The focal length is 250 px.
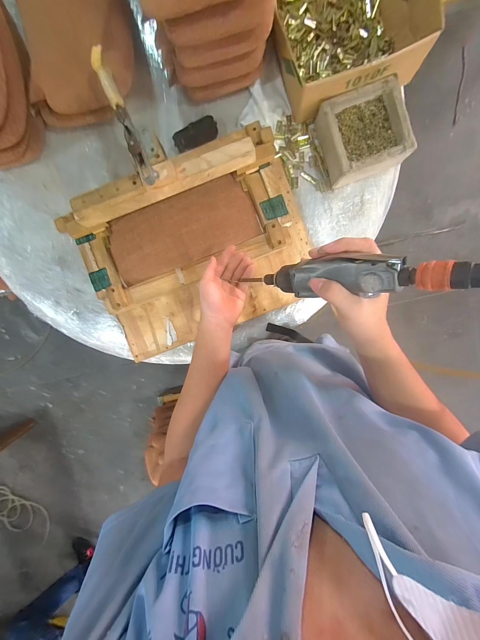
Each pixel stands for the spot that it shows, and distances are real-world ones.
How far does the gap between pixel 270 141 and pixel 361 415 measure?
0.58 metres

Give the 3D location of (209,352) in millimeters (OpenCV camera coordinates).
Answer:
(-53, 56, 423)

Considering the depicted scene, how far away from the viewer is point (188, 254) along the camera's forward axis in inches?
23.31

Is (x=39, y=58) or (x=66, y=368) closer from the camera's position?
(x=39, y=58)

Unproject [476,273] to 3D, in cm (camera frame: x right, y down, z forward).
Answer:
(19.9, -3.9, 20.9)

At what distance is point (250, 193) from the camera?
589 mm

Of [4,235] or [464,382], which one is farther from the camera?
[464,382]

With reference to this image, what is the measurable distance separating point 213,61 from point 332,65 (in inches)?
12.01

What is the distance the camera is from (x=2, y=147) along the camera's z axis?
53.4 centimetres

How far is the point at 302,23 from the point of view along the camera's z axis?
0.58 m

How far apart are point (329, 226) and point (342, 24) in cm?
45.0

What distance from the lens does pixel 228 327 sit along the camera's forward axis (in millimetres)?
449

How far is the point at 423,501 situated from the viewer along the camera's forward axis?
6.79 inches

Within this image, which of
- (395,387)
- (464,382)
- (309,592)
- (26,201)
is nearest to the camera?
(309,592)

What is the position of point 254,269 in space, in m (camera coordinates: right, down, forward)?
(0.038, -0.129, 0.639)

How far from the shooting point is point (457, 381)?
147.4 cm

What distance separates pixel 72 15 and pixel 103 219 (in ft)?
1.35

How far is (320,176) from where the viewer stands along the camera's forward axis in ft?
2.06

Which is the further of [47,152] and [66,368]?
[66,368]

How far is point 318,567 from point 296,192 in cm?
69.0

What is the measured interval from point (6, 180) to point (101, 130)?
11.03 inches

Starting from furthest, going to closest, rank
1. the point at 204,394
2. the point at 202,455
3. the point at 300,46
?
the point at 300,46 > the point at 204,394 > the point at 202,455

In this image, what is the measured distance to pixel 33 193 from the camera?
2.123ft
